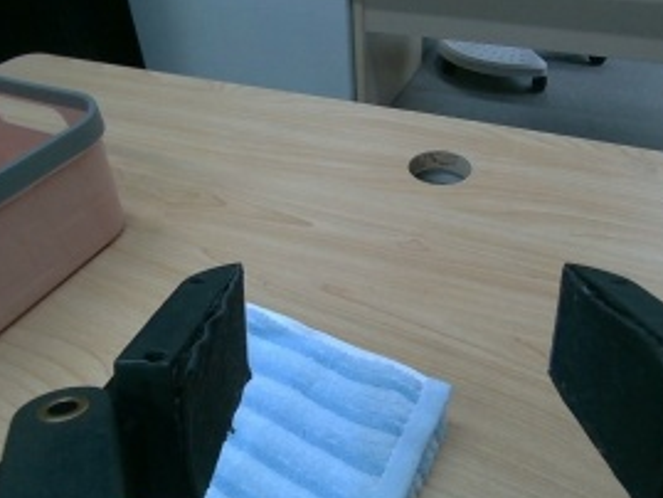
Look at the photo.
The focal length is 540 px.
Input: Say the depth of pixel (x=536, y=1).
Output: It's about 124.1 cm away.
Input: Does the camera see pixel (x=619, y=112) from a shorter distance than pixel (x=134, y=292)? Write 1 for yes and 0 for no.
Output: 0
Input: the depth at pixel (x=610, y=67)?
Output: It's roughly 189.7 cm from the lens.
